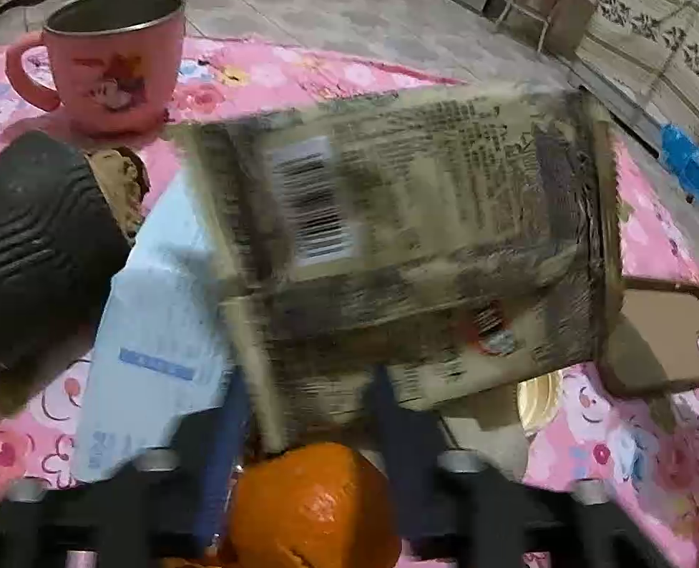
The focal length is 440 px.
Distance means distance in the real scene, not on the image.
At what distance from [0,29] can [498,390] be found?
6.694 feet

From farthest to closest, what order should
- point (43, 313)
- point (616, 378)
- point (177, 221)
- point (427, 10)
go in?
1. point (427, 10)
2. point (616, 378)
3. point (177, 221)
4. point (43, 313)

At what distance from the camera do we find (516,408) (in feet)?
0.481

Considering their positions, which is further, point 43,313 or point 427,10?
point 427,10

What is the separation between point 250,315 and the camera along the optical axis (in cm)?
10.8

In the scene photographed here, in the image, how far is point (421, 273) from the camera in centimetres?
11.2

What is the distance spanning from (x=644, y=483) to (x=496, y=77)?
1.805 metres

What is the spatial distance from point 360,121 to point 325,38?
160.8 centimetres

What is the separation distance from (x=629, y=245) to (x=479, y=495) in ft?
0.912

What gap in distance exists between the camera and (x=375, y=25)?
1.665 metres

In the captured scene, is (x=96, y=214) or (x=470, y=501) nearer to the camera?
(x=470, y=501)

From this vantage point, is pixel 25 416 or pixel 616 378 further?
pixel 616 378

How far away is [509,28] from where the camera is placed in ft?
7.282

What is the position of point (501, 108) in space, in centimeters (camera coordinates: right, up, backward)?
(4.0, 4.5, -10.4)

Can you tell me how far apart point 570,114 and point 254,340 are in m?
0.106

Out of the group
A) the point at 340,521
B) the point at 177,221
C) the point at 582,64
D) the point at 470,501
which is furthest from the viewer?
the point at 582,64

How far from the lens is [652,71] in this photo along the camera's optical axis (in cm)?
149.8

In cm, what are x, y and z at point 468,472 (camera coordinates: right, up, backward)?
(2.3, -3.5, -7.5)

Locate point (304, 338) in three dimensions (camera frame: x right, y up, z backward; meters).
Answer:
(-0.011, -0.014, -0.111)

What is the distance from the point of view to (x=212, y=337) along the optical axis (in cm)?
12.1

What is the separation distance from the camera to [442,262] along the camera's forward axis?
0.367ft

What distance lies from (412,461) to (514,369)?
58 mm

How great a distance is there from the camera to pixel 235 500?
0.107 meters
